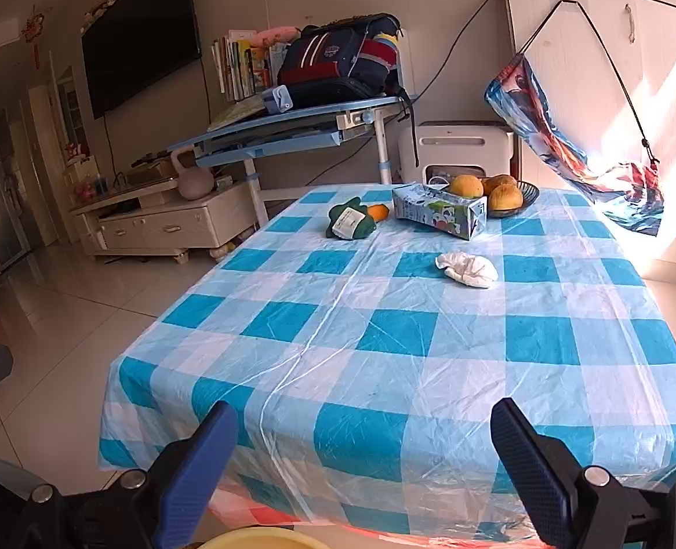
(1) the yellow basin at x=247, y=540 or the blue-checked table at x=393, y=357 nearer to camera
Solution: The blue-checked table is nearer.
(2) Give an estimate of the distance between the crumpled white tissue at x=467, y=268 and the blue-checked table at x=393, y=357.
Solution: It's about 0.125 m.
(3) How far from the camera would you say the printed carton at x=439, y=208 is?
Solution: I'd estimate 0.409 m.
(4) What distance separates the green packet at x=349, y=221 from the printed carton at x=439, y=208?
Solution: It comes to 0.112 m.
(5) Is it the case that the crumpled white tissue at x=467, y=268 is closer to the camera than the green packet at x=349, y=221?
Solution: yes
(6) Tell me the depth offset from the point at x=466, y=279 to the point at x=197, y=141.
Solution: Estimated 0.764 m.
(7) Which would the camera see as farther away: the point at x=608, y=335 or the point at x=170, y=335?
Solution: The point at x=170, y=335 lies farther out.
(8) Compared with the point at x=607, y=60, is the point at x=96, y=164 closer to the camera?
Solution: no
